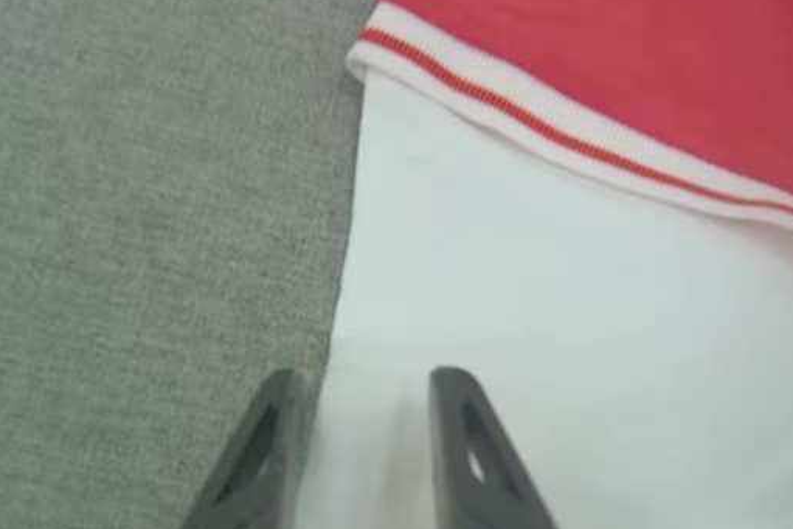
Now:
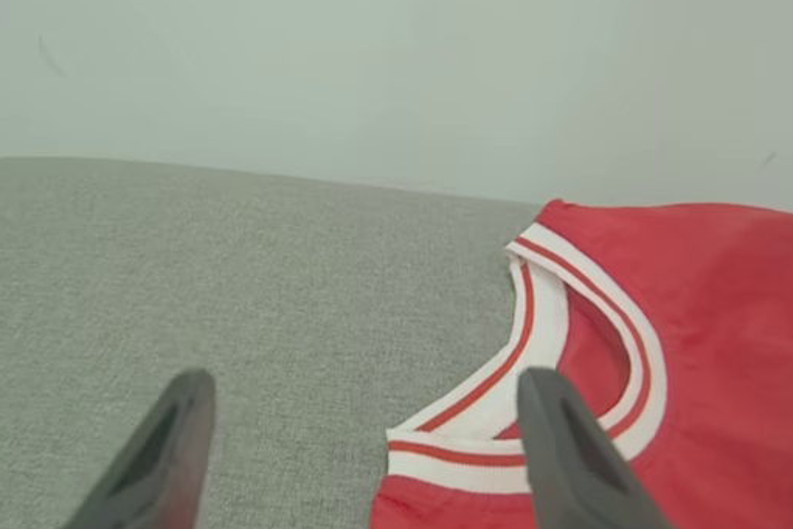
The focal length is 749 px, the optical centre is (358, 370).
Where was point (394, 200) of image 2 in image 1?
out of view
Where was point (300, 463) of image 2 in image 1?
out of view
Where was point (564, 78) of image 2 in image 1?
out of view
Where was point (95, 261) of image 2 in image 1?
out of view
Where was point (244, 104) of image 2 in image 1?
out of view
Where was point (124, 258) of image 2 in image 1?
out of view
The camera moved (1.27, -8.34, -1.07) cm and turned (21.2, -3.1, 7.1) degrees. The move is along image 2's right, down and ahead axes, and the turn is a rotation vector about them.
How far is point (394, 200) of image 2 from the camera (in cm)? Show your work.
Same point in image 1: out of view, so can't triangulate
Depth by eye ~ 43.6 cm
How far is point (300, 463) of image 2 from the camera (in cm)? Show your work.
Same point in image 1: out of view, so can't triangulate
Depth by eye ~ 24.2 cm
